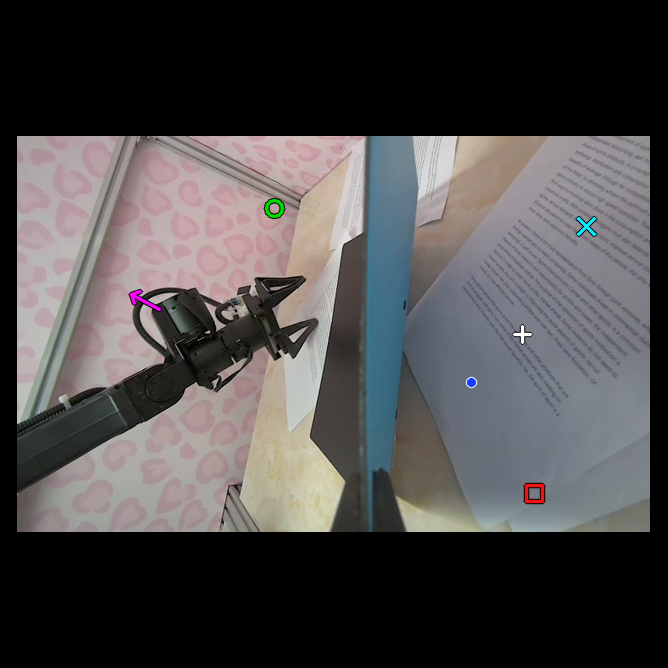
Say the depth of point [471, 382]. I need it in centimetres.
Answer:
approx. 28.2cm
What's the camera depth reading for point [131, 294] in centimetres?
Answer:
approx. 73.7cm
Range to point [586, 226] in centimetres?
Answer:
approx. 21.8cm
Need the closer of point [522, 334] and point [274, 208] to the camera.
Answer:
point [522, 334]
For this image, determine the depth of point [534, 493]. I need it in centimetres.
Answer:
approx. 22.1cm
